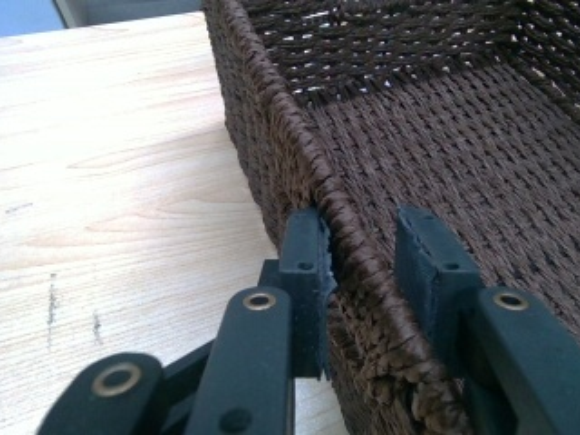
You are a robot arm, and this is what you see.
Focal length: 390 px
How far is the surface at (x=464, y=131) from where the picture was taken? 26.6 centimeters.
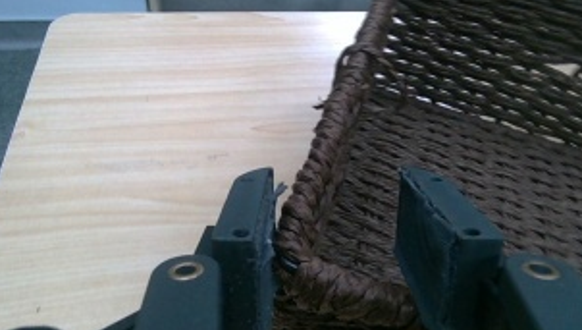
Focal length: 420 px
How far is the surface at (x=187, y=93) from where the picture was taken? 33.2 centimeters.
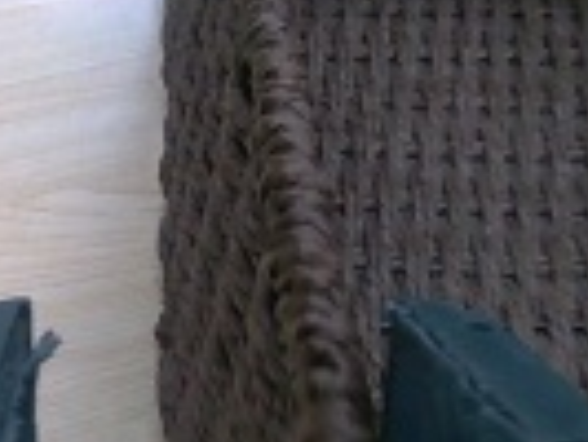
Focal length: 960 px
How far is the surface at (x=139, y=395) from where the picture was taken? 25.0 centimeters.
